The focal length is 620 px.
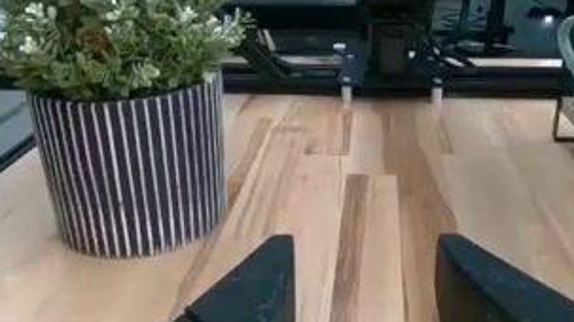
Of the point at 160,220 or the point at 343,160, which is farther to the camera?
the point at 343,160

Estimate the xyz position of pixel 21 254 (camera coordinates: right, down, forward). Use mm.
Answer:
(-187, 66, 444)

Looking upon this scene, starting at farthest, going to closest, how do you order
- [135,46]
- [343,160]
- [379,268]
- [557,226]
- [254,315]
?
[343,160]
[557,226]
[379,268]
[135,46]
[254,315]

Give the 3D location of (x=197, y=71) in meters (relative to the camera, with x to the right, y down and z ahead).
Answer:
(-0.057, -0.059, 0.403)

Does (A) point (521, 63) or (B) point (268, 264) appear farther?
(A) point (521, 63)

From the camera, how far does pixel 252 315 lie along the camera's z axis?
73 mm

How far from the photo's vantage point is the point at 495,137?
0.62 meters

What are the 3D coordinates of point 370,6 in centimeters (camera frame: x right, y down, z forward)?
(9.8, -18.0, 71.3)

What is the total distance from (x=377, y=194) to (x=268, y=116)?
0.731 ft

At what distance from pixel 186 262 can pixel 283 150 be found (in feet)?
0.67

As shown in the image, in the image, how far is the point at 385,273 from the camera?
408 millimetres

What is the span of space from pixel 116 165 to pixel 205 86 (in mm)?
78

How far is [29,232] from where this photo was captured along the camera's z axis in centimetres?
47.5

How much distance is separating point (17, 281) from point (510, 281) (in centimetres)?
39.6

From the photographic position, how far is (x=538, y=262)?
0.41m

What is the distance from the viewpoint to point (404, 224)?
1.536 ft

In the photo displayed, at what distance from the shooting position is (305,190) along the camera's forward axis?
1.719 feet

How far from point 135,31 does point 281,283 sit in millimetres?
319

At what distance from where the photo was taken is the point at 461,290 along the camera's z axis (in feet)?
0.30

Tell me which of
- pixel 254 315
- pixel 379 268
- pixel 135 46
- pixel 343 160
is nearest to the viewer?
pixel 254 315

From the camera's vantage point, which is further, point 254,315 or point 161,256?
point 161,256

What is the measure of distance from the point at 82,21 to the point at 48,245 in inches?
6.99

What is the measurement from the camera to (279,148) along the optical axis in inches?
23.97
